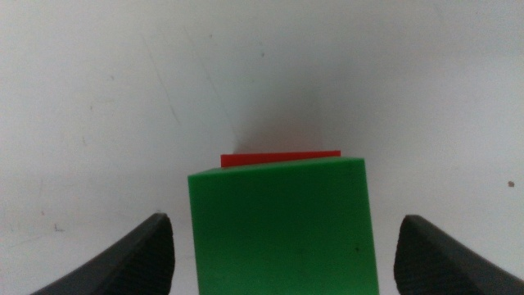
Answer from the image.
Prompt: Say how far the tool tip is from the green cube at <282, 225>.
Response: 0.011 metres

